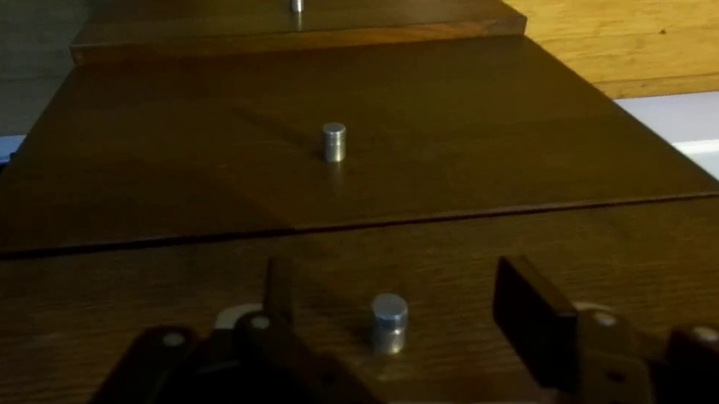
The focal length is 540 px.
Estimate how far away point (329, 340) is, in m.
0.180
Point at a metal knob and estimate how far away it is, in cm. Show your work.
Position in the image: (389, 305)
Edge pixels: (390, 294), (390, 354)
Apparent size = 354 − 294 = 60 px
Real size ≈ 1.9 cm
Depth = focal length × real size ÷ apparent size = 540 × 1.9 ÷ 60 = 17.1 cm
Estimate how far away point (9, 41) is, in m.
1.117
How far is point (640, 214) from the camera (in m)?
0.230
